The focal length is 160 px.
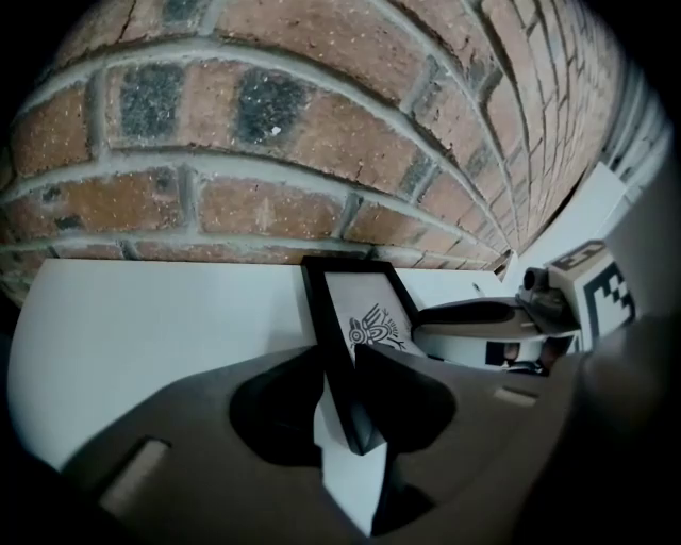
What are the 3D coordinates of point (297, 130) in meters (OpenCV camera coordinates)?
(-0.023, -0.077, 0.071)

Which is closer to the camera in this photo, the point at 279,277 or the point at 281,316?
the point at 281,316

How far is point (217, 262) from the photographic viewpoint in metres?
0.12

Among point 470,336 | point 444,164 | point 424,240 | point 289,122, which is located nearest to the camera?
point 289,122

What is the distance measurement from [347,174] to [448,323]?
0.460 feet

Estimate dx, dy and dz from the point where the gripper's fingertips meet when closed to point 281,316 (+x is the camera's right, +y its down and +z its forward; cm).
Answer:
(-5.1, -1.8, 0.3)

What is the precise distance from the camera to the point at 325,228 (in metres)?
0.14

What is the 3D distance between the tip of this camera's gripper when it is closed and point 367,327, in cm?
2.5

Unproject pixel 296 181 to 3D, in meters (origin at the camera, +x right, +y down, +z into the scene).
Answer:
(-0.028, -0.058, 0.095)

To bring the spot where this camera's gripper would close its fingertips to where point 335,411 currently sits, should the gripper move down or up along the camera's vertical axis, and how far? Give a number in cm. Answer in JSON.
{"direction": "down", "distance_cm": 3.8}

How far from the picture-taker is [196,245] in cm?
10.0

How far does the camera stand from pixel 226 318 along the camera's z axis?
3.70 inches

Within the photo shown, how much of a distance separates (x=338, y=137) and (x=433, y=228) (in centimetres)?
17.4

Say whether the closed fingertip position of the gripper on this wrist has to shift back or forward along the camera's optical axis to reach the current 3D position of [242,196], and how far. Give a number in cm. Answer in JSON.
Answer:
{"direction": "back", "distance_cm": 2.1}

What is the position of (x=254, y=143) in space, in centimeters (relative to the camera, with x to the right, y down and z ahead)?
(-4.6, -6.9, 6.8)

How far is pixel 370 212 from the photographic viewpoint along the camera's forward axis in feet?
0.46

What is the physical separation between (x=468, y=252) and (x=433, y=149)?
347mm

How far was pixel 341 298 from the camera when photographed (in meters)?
0.14

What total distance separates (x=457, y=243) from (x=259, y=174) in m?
0.33

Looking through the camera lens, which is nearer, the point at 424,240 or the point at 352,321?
the point at 352,321

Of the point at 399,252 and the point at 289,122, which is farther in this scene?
the point at 399,252

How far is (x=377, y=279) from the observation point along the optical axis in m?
0.17

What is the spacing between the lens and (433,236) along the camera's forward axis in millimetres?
216

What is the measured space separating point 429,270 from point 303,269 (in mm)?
230

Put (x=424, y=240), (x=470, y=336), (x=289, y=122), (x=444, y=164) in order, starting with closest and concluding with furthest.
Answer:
(x=289, y=122) → (x=470, y=336) → (x=444, y=164) → (x=424, y=240)

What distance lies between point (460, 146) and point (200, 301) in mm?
246

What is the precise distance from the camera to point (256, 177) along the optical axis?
0.274 ft
